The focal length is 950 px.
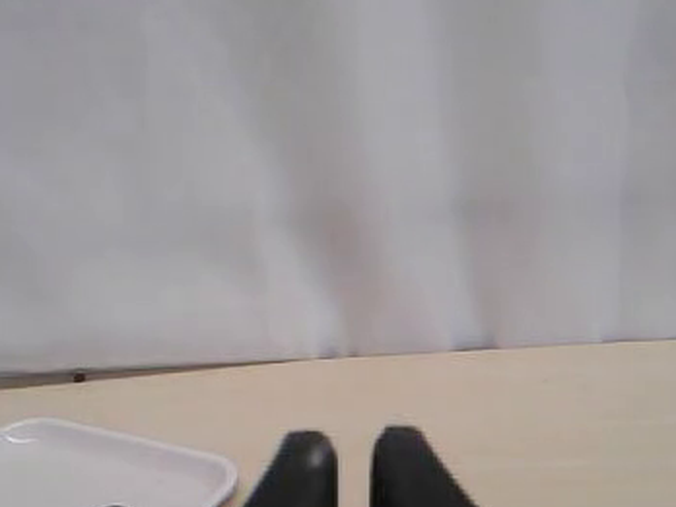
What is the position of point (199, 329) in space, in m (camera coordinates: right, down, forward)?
(-0.095, 0.052, 0.651)

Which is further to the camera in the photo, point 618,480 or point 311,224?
point 311,224

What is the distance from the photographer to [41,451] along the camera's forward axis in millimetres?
575

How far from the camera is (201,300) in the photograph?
642 mm

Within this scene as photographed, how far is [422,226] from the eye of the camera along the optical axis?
633mm

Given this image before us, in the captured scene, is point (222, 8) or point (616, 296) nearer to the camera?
point (222, 8)

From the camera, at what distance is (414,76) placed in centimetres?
59.2

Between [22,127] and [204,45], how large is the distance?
12.3cm

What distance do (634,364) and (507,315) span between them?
0.089 meters

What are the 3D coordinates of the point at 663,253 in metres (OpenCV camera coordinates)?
(0.219, 0.000, 0.652)

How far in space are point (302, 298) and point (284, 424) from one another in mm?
94

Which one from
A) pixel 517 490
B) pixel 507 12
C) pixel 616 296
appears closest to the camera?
pixel 517 490

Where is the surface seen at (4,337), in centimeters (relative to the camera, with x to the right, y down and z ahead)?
(-22.3, 5.6, 63.7)

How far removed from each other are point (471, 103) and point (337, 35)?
94 mm

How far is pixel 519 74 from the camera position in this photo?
59.6 cm

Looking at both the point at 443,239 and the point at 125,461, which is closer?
the point at 125,461

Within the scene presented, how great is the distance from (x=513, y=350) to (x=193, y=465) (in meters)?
0.251

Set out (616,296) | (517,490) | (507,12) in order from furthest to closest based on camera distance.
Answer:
1. (616,296)
2. (507,12)
3. (517,490)

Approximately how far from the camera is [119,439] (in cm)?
56.9

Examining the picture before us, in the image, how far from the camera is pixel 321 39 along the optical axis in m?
0.579

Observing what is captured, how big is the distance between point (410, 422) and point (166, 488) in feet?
0.508

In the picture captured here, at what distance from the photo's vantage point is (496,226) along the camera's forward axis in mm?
636

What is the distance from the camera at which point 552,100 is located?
23.79 inches
